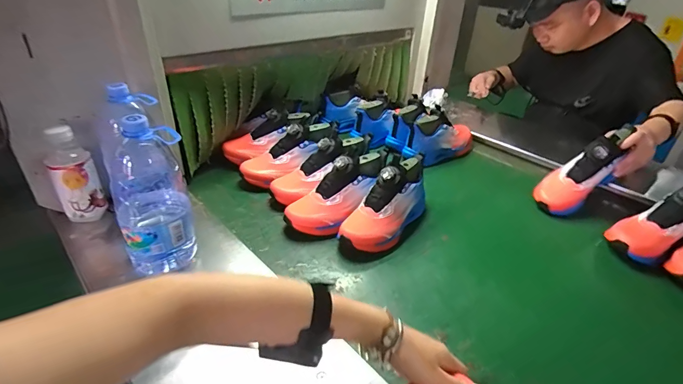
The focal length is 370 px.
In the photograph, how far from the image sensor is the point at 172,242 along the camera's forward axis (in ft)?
1.870

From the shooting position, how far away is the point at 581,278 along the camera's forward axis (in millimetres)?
679

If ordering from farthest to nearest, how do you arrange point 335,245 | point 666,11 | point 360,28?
point 666,11 → point 360,28 → point 335,245

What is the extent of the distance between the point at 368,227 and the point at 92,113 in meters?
0.531

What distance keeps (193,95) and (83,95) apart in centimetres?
20.6

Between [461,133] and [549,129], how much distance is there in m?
0.404

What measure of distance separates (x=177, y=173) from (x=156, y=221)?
86 millimetres

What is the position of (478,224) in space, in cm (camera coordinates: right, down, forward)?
(29.8, 7.2, 81.0)

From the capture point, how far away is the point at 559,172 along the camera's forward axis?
33.69 inches

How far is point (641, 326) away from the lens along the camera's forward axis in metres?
0.598

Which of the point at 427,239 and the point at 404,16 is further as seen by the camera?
the point at 404,16

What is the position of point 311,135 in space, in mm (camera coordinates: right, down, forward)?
(-71, -134, 885)

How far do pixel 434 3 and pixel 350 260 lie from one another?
0.836 metres

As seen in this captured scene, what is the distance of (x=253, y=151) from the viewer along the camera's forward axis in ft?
3.005

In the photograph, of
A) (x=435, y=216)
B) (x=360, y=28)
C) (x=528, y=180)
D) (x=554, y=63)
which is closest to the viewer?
(x=435, y=216)

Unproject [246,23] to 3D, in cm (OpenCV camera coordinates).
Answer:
(-20.1, -35.7, 78.6)

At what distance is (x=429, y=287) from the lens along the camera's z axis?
2.147 feet

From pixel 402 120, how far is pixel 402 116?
1.5cm

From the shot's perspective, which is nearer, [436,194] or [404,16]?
[436,194]

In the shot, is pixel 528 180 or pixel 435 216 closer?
pixel 435 216

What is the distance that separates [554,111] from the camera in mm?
1232

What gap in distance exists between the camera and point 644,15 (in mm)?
1510

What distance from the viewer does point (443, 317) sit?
596mm
